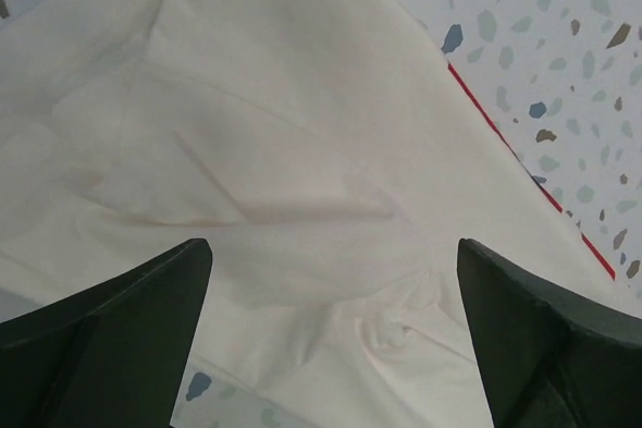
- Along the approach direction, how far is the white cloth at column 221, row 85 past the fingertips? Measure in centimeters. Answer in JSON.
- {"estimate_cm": 11.3}
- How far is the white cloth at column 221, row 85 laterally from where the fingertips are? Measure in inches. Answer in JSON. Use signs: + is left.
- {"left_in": 2.5}
